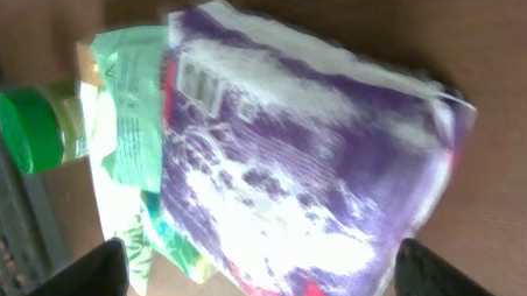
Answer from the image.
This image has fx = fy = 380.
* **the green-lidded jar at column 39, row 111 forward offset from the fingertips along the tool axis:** 180 mm
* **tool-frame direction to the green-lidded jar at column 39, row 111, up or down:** Down
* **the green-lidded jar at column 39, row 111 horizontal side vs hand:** Left
